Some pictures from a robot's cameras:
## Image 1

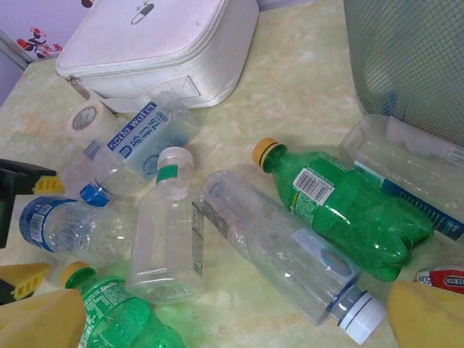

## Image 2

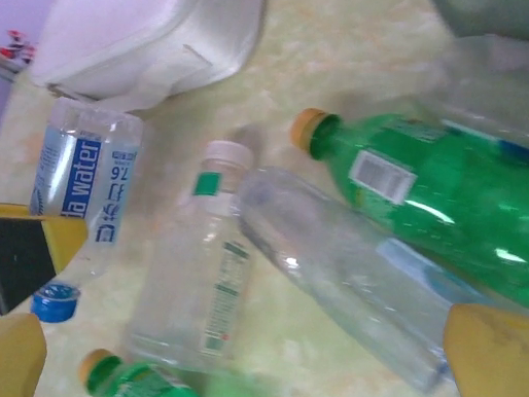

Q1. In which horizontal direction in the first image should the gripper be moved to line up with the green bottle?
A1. right

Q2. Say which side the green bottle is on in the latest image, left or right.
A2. right

